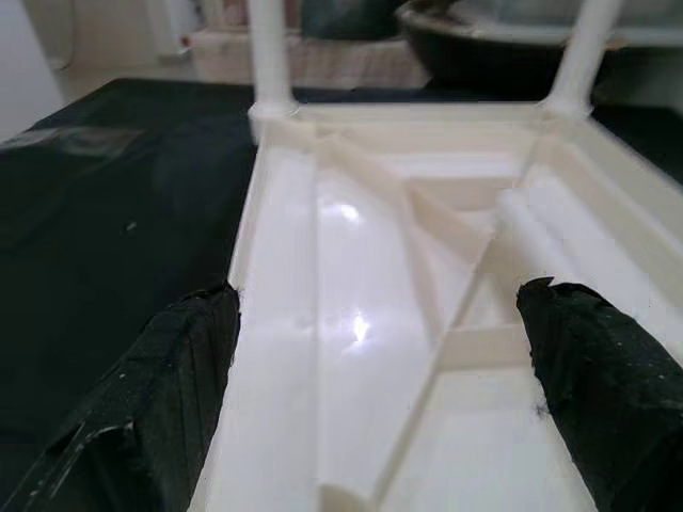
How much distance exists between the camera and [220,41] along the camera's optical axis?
92.4cm

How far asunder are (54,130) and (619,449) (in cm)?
64.9

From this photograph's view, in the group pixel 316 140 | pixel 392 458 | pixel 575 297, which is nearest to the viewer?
pixel 575 297

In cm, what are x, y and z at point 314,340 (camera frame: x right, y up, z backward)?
(-1.7, -5.4, -25.7)

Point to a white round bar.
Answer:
(534, 251)

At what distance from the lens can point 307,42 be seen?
90.8cm

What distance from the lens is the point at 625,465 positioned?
0.066m

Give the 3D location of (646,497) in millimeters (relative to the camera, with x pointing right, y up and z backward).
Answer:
(45, -36, -63)

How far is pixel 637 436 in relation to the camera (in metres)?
0.063

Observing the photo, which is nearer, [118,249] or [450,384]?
[450,384]

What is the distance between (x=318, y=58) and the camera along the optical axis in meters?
0.926

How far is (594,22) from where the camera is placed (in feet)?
1.274

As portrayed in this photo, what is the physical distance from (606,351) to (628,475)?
19 mm

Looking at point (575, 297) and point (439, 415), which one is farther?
point (439, 415)

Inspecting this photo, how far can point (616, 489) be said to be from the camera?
68 mm

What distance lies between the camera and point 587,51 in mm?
398

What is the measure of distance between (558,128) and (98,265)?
1.449ft

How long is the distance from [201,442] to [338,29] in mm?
969
